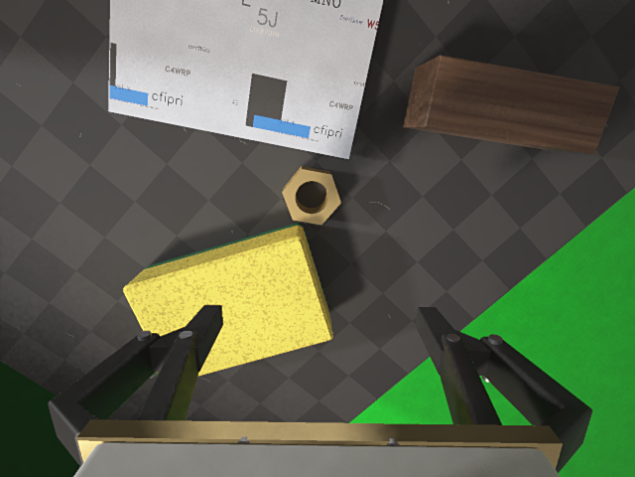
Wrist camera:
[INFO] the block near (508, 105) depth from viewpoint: 180mm
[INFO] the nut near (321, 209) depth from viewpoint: 220mm
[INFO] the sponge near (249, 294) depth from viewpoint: 213mm
